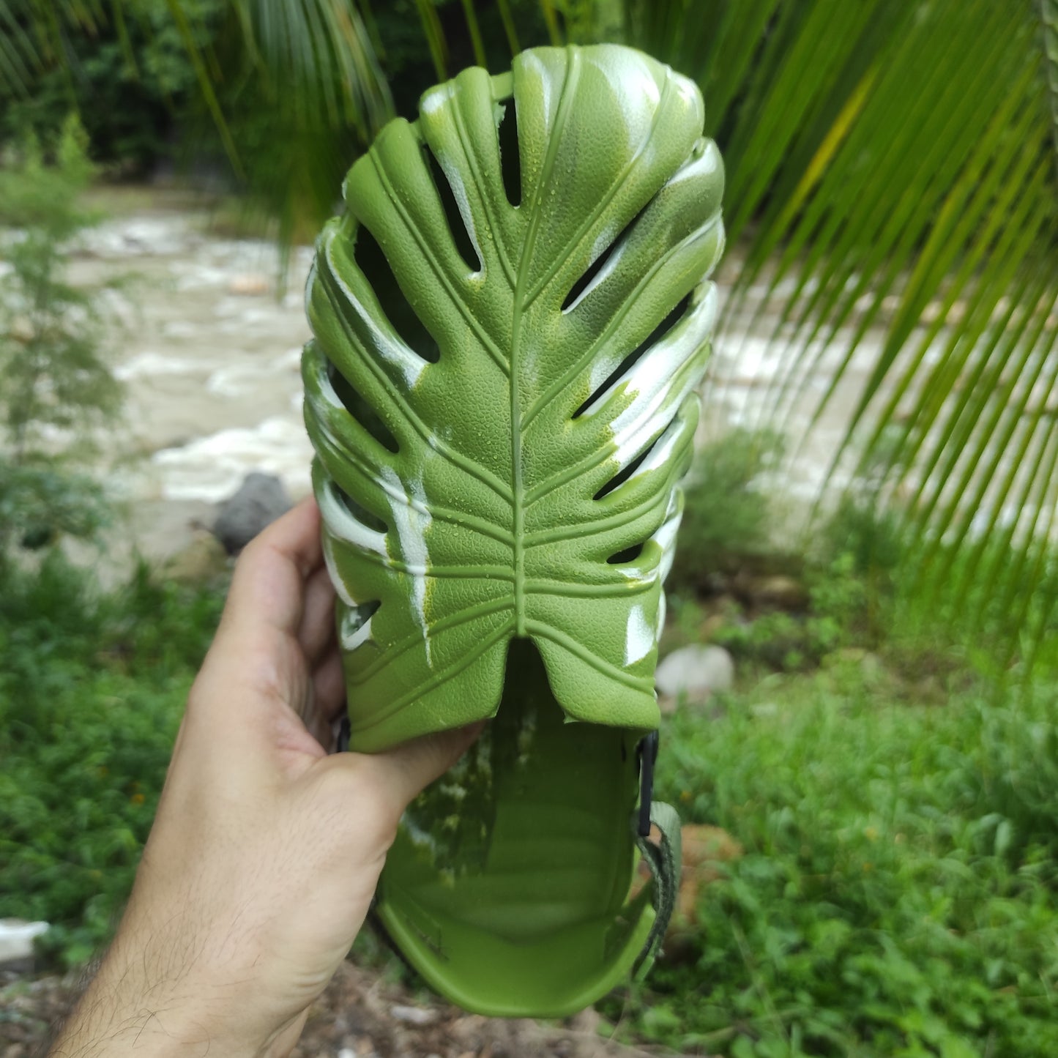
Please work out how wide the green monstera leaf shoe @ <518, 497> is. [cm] 10.3
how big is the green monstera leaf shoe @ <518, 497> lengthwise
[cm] 27.0
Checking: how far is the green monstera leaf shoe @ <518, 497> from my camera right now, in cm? 38.6
